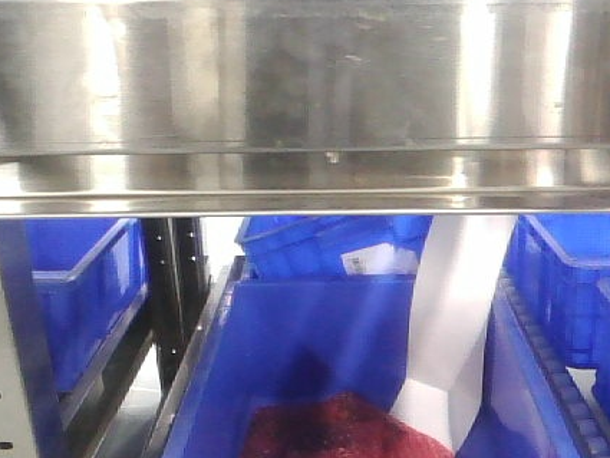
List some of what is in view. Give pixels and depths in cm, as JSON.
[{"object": "stainless steel shelf rail", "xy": [315, 99], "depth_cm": 31.2}]
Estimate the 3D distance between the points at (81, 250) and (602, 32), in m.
1.27
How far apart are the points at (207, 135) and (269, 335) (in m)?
0.67
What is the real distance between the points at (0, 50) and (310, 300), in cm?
67.2
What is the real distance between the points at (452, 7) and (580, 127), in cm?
7.8
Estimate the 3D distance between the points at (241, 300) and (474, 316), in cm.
30.0
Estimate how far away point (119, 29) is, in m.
0.30
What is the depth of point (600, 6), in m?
0.30
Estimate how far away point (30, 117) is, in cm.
31.4
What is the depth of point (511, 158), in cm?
34.8
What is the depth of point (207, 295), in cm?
127.0
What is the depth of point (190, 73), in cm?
30.7
